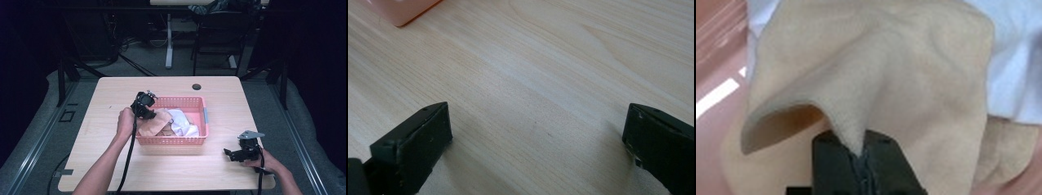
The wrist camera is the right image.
Q1. Please determine how far apart the white cloth at column 1005, row 16 and the surface at column 720, row 128 are. (in millimetres) A rough figure will do.
A1. 141

Q2. Please determine how far apart the surface at column 832, row 34 and the surface at column 980, row 193 are. (in millimetres) A rough figure will do.
A2. 110

Q3. Please determine how far apart the surface at column 1033, row 66 and the surface at column 932, row 150 are. (in millimetres) A rough figure will do.
A3. 79

Q4. Please determine how far apart the surface at column 1005, row 34 and the surface at column 748, row 28 are. (in millimetres) A rough figure will do.
A4. 125

Q5. Please tell me the depth of the white cloth at column 1005, row 16 as seen from the camera. (in millimetres) A rough figure will do.
A5. 188

Q6. Need to know if the surface at column 748, row 28 is further from the camera than the surface at column 932, row 150. Write 1 for yes and 0 for no.
A6. 1

